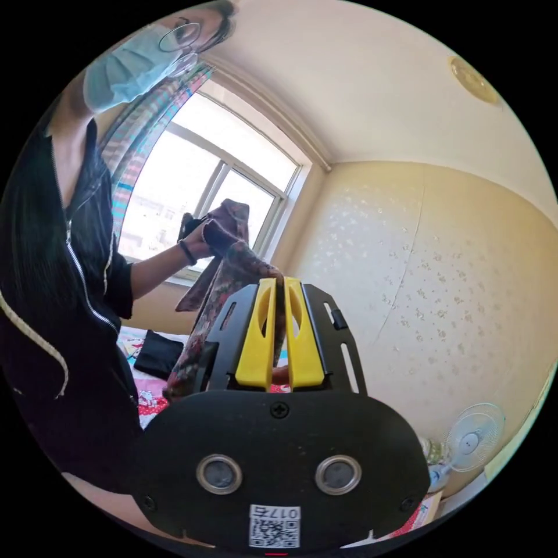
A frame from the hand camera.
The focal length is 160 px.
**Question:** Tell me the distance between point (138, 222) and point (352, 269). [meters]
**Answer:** 2.08 m

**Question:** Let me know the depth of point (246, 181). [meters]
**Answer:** 1.60 m

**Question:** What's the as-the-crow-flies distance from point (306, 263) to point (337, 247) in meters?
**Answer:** 0.43 m

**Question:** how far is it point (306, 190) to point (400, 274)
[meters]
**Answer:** 1.45 m

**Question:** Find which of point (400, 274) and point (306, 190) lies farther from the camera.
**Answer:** Point (306, 190)

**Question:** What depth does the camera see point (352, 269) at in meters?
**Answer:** 1.48 m

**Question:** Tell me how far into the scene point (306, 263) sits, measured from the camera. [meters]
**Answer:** 1.91 m

